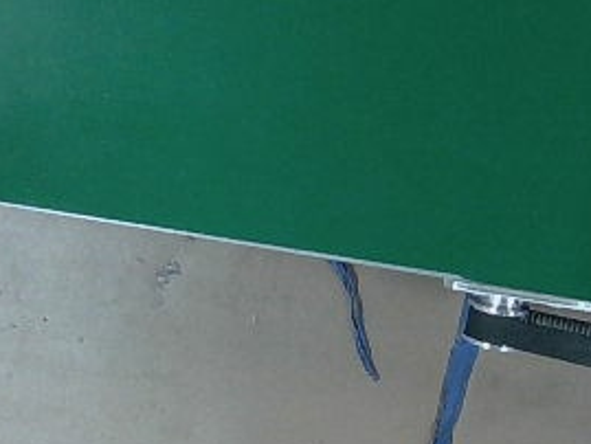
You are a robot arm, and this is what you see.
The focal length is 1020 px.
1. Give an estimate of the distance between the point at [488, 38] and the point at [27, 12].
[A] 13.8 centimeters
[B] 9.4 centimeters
[A]
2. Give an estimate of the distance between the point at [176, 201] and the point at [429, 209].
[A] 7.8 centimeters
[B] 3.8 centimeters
[A]
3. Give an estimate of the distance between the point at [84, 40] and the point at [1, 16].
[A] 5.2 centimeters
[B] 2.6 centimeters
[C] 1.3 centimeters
[B]
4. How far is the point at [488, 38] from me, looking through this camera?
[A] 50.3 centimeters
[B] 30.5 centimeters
[B]
